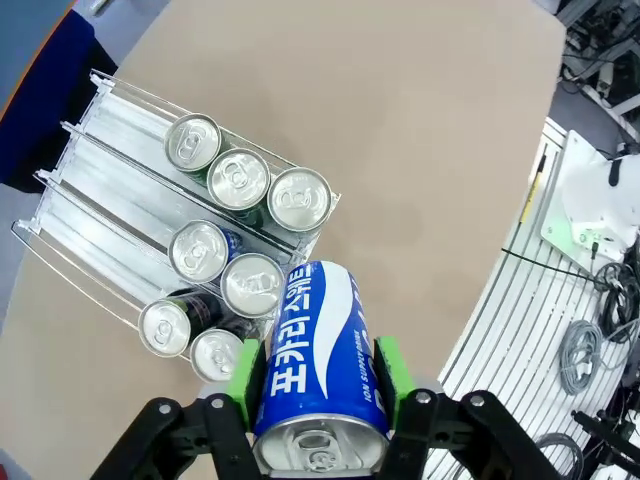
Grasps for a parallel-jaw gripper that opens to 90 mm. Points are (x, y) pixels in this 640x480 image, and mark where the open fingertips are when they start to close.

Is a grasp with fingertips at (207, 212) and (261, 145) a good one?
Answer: Yes

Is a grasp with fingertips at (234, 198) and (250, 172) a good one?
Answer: No

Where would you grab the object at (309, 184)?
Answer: [[222, 221], [263, 150]]

